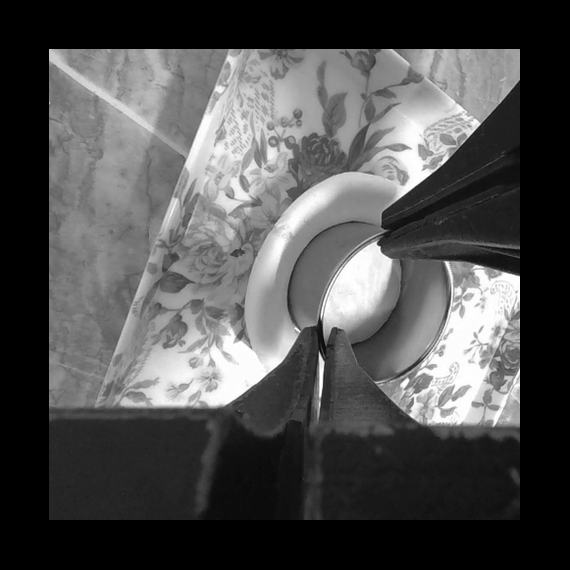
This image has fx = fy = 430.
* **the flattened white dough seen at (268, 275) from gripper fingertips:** 3.0 centimeters
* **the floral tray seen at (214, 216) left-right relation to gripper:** Left
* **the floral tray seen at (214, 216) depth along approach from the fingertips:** 3.0 centimeters
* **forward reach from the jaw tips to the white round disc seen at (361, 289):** 2.8 centimeters
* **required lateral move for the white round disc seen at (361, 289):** Right
